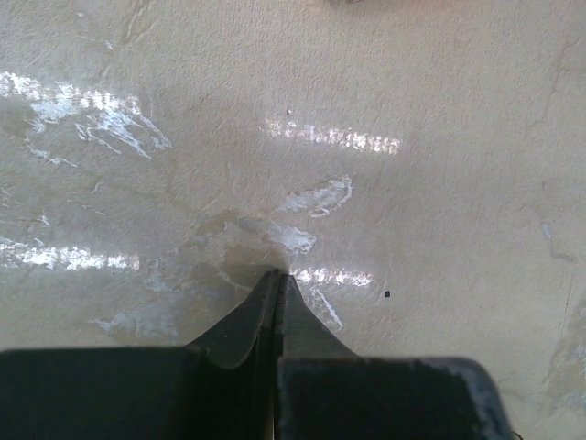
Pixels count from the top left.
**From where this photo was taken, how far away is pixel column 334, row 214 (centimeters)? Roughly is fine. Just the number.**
15

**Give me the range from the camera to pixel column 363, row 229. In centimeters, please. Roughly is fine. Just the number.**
16

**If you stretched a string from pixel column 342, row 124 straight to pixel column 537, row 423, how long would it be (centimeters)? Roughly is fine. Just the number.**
21

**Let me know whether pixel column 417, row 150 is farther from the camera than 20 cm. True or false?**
false

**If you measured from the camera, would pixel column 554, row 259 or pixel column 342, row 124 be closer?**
pixel column 342, row 124

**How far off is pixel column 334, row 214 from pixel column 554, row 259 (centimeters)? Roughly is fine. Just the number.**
12

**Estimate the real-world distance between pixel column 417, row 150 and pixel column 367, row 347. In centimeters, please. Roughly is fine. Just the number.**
9

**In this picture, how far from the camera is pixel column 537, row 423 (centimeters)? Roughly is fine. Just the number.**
20

